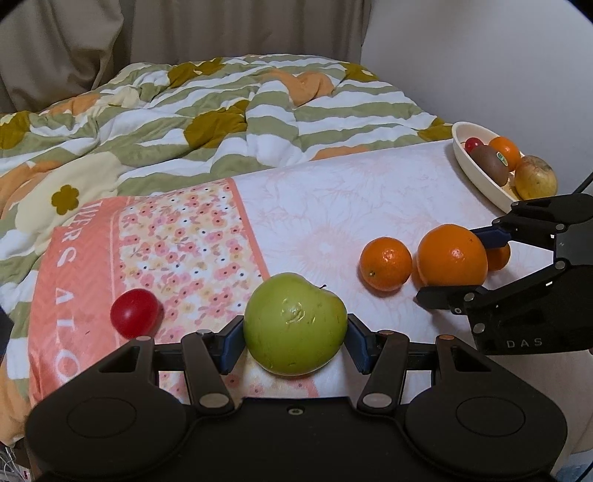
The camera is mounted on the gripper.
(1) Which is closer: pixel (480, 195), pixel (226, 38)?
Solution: It's pixel (480, 195).
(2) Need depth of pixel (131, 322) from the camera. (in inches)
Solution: I'd estimate 5.6 inches.
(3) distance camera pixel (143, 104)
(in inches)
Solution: Depth: 26.2 inches.
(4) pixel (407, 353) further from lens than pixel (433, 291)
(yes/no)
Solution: no
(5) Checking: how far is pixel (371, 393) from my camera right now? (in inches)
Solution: Somewhere near 2.6 inches.
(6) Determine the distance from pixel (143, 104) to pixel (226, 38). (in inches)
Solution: ~23.8 inches
